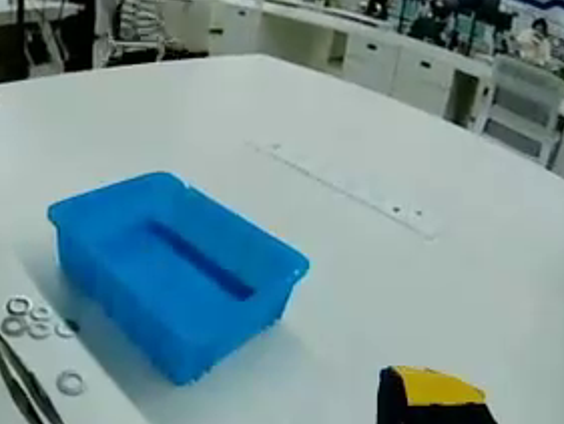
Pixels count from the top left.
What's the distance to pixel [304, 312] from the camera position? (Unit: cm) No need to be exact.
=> Depth: 34 cm.
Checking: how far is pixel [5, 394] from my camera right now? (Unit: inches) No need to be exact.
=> I'd estimate 8 in.
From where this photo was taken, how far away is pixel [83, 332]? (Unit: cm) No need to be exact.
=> It's roughly 26 cm from the lens.
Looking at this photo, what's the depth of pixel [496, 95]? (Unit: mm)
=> It's roughly 2162 mm from the lens.
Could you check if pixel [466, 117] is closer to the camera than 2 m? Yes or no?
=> No.
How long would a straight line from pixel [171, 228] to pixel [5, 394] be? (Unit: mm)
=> Estimated: 214 mm.
